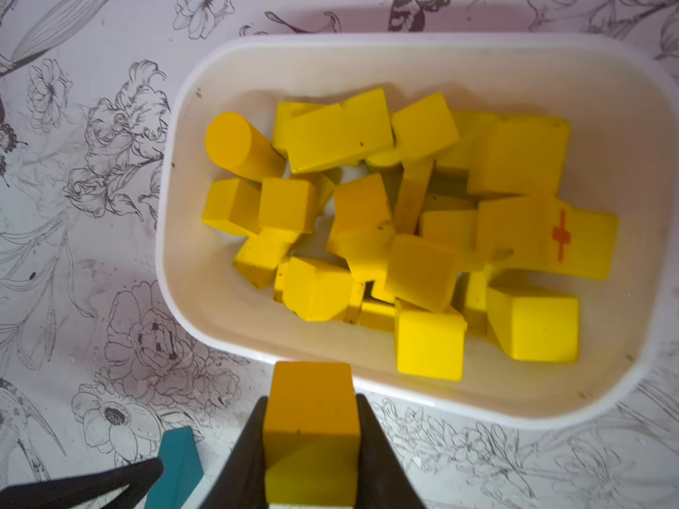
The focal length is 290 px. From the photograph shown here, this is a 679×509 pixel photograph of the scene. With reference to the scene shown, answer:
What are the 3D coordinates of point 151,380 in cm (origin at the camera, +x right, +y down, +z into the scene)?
(-16.7, 10.4, 23.9)

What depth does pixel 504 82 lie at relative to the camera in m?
0.151

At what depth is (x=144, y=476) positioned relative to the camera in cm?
17.4

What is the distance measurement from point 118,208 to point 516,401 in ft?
1.030

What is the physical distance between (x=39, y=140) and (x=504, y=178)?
385 mm

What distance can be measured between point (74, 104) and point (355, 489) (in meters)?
0.350

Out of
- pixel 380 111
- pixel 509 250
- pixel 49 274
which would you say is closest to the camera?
pixel 509 250

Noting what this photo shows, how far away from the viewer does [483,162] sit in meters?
0.146

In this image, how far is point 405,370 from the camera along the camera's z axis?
0.486 feet

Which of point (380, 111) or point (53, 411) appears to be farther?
point (53, 411)

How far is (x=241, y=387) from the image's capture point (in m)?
0.228

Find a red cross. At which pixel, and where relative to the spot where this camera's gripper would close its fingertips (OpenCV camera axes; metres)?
[562,238], offset (0.106, -0.056, 0.041)

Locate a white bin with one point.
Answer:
(658, 132)

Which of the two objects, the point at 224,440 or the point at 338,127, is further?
the point at 224,440

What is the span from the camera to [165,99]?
22.5 cm

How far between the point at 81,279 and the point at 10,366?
128 millimetres

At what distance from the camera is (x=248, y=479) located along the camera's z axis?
2.48 inches

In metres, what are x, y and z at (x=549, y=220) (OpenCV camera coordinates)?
(0.087, -0.013, 0.131)

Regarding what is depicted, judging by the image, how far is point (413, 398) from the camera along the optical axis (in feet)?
0.472
